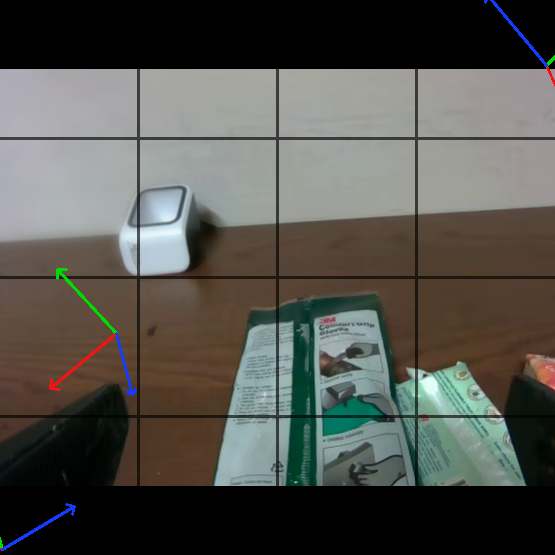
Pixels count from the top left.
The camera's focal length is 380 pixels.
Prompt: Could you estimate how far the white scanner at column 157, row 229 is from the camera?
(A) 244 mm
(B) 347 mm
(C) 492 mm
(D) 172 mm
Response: (C)

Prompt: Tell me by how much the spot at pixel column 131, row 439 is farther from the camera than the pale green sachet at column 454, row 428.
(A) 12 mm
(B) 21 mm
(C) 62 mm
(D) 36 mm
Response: (C)

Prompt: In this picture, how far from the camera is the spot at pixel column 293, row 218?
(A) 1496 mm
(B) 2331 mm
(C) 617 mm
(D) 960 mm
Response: (C)

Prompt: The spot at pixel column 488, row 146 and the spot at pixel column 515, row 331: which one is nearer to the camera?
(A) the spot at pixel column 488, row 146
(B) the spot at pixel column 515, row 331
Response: (B)

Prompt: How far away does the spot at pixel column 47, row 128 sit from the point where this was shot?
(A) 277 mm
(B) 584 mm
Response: (B)

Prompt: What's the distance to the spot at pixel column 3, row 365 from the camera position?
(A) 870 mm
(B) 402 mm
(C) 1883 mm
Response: (B)

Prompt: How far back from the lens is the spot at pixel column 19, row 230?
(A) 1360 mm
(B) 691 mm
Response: (B)

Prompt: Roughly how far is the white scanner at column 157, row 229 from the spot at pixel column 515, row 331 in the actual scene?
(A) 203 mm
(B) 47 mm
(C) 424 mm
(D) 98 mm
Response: (C)

